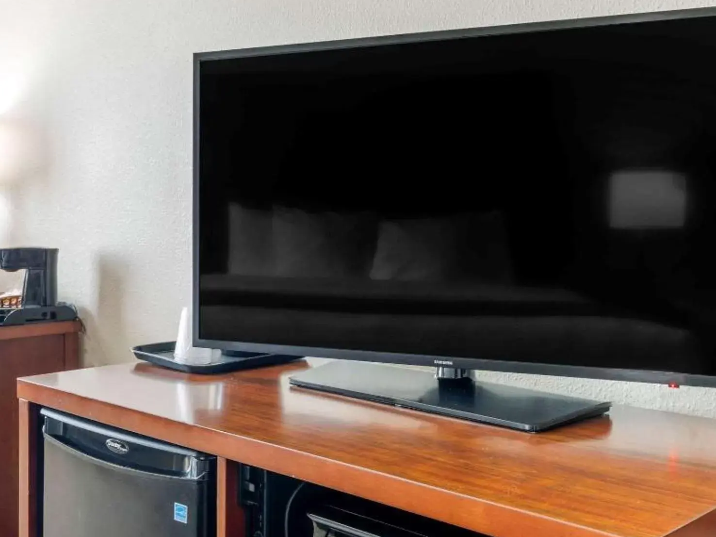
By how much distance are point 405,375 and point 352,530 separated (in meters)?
0.46

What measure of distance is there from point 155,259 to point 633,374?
138cm

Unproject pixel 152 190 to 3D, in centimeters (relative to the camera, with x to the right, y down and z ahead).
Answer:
(-56, -21, 234)

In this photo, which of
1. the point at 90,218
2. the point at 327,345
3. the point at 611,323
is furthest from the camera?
the point at 90,218

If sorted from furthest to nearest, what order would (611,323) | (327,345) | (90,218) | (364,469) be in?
(90,218) > (327,345) > (611,323) > (364,469)

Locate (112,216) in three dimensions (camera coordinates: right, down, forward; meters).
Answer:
(-0.70, -0.15, 2.48)

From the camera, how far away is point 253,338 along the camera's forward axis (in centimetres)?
167

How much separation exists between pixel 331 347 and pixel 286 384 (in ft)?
0.42

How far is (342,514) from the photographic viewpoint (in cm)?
129

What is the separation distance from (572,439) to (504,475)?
0.73 feet

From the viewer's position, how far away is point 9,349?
242 centimetres

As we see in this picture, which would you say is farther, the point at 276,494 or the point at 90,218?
the point at 90,218

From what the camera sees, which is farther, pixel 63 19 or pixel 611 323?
pixel 63 19

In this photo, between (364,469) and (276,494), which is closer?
(364,469)

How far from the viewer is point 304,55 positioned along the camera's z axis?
5.18ft

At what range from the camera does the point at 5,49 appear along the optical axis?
2858mm

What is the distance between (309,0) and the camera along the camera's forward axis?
199 centimetres

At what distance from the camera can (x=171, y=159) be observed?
7.49 feet

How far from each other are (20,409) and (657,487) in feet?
3.79

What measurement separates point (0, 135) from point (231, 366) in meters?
1.60

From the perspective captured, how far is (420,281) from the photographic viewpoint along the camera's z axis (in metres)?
1.49

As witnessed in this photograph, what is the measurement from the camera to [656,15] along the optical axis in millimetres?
1273

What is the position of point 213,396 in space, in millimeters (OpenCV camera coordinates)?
(-256, 225, 1562)
